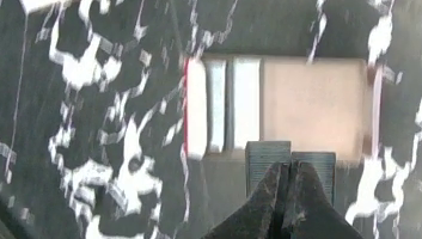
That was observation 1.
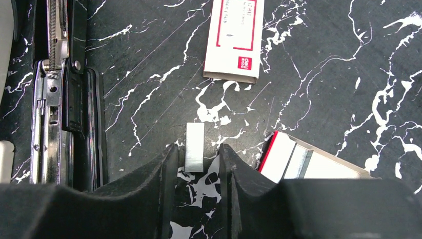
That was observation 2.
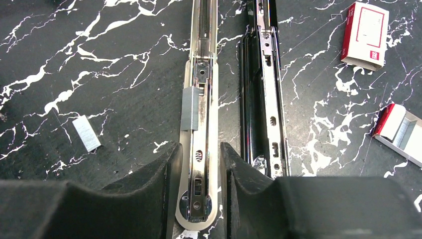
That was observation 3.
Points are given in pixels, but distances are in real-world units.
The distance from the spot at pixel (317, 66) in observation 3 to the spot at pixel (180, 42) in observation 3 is 5.7in.
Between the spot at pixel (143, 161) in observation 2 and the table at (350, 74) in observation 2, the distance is 6.6in.
